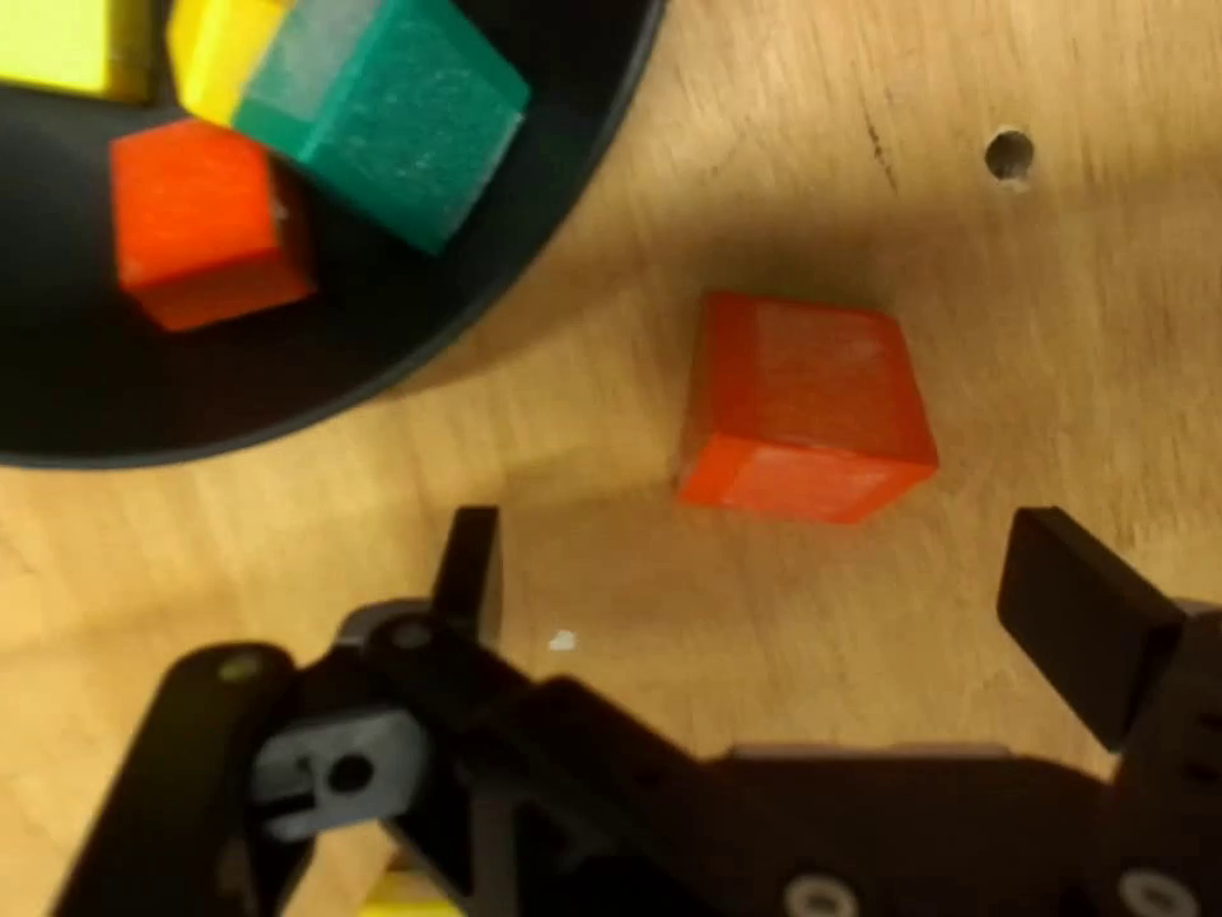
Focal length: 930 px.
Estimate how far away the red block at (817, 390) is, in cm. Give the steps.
Physical size ≈ 4.3 cm
Edges: (800, 518), (829, 306)
Size in the image = sqrt((829 - 800)^2 + (518 - 306)^2) = 214 px
Distance = focal length * physical size / size in the image = 930 * 4.3 / 214 = 18.7 cm
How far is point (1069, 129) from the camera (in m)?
0.186
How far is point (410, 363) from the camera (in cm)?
12.8
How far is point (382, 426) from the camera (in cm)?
20.1
